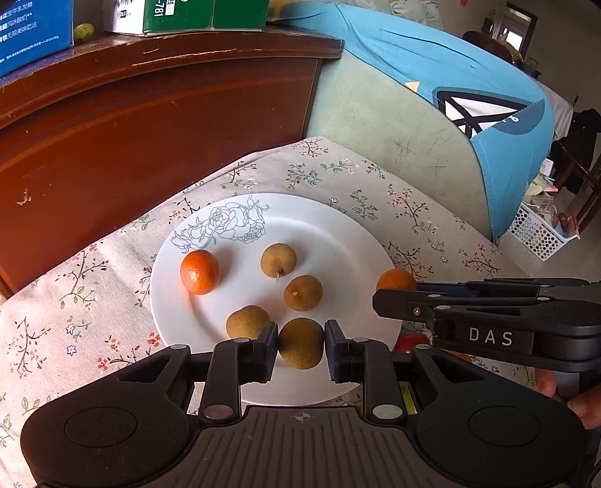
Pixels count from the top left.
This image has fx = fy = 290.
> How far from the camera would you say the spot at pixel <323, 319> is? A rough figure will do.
Roughly 21 centimeters.
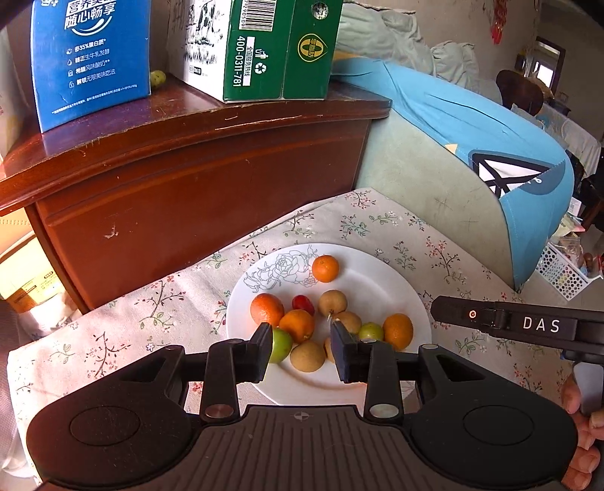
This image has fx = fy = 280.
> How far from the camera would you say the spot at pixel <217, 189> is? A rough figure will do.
Roughly 28 centimeters.
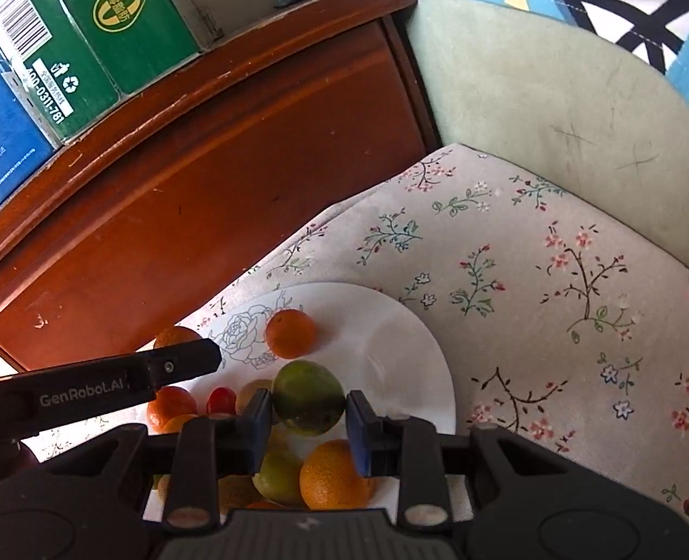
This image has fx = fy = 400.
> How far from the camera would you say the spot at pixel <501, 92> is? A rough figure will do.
Roughly 24 centimeters.
